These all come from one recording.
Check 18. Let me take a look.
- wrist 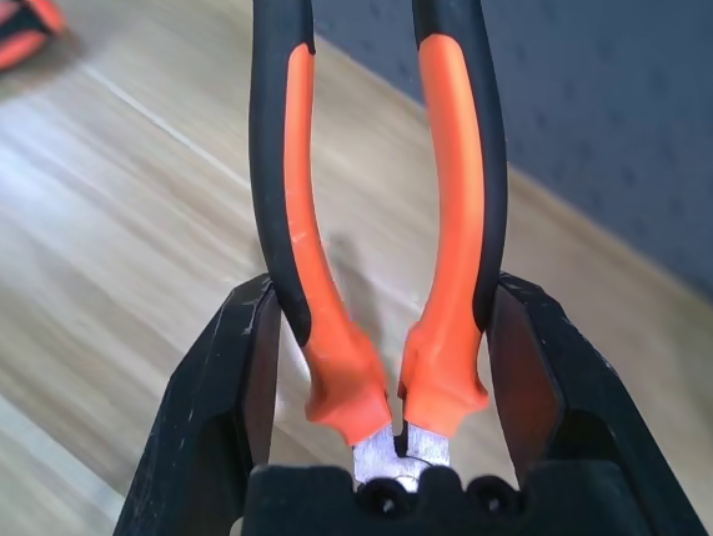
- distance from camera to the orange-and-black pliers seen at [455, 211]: 11 cm
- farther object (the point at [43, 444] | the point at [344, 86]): the point at [344, 86]
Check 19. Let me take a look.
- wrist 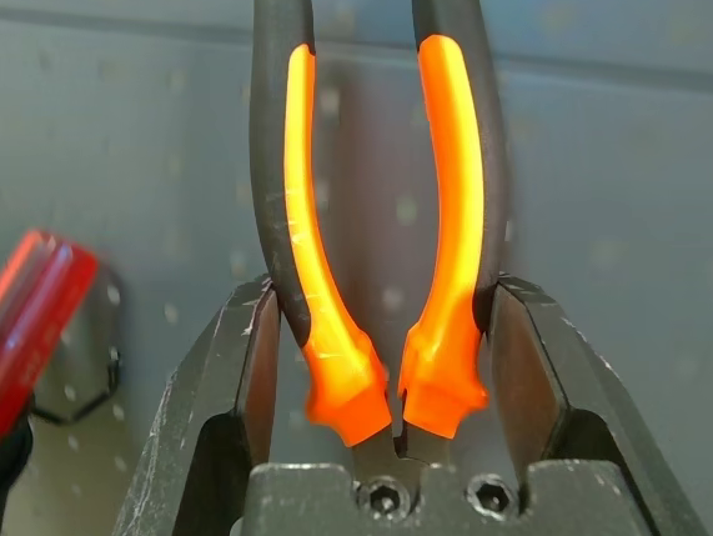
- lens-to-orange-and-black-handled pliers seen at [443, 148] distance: 12 cm
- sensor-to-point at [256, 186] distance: 12 cm
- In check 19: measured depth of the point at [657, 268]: 12 cm
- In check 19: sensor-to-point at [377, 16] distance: 13 cm
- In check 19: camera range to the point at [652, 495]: 7 cm
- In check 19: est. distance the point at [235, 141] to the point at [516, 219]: 9 cm
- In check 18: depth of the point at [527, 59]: 21 cm
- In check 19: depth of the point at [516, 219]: 13 cm
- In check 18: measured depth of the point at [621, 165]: 22 cm
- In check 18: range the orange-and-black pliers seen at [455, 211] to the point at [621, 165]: 15 cm
